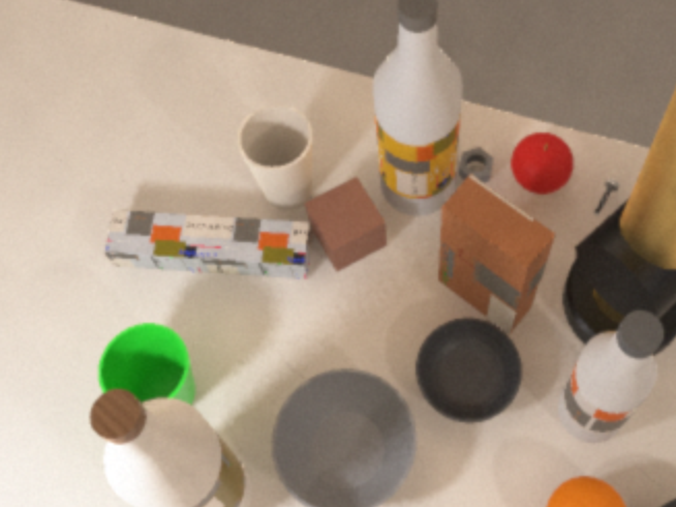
1. distance camera the block seen at column 346, row 224
(in cm) Leave out the unit.
92.4
2. distance camera the spot at column 509, row 54
(in cm) Leave out the unit.
195.7
3. distance camera the box seen at column 209, row 245
(in cm) Leave out the unit.
94.7
